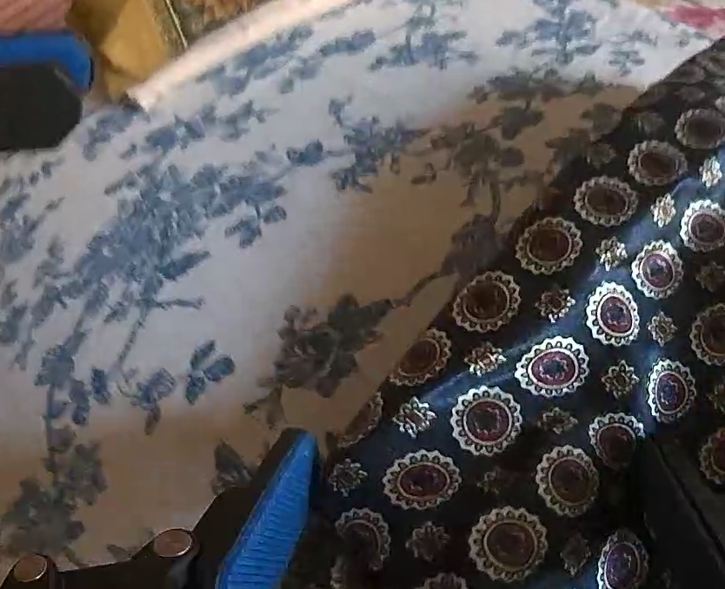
From the look of it, the navy cloth seen at column 666, row 347 is 9.7 cm from the camera.
A straight line from pixel column 407, row 506 to the navy cloth seen at column 666, row 347 would be 6.2 cm long.
The real-world distance between pixel column 550, row 495 and pixel column 539, row 545 is approximately 1.0 cm.
The range from the camera to pixel column 450, row 429 is 9.6 cm.
